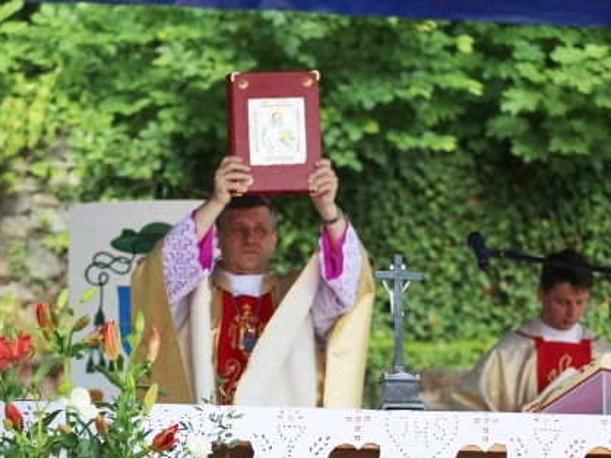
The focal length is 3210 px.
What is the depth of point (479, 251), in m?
9.67
